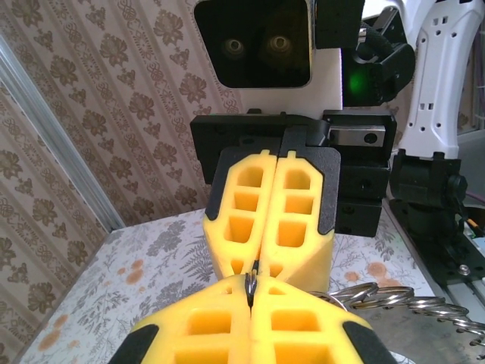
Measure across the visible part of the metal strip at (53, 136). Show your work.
Physical size ≈ 5.6 cm
Edge pixels: (44, 143), (63, 130)
Size in the image = √((63 - 44)² + (143 - 130)²) = 23 px
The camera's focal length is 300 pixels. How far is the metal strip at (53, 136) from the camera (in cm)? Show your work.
Distance = focal length × physical size / size in the image = 300 × 5.6 / 23 = 73.0 cm
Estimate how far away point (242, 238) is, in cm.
11.7
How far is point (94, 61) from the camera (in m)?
0.681
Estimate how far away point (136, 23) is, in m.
0.634
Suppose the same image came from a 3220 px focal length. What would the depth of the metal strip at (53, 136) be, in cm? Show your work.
Distance = focal length × physical size / size in the image = 3220 × 5.6 / 23 = 784.0 cm
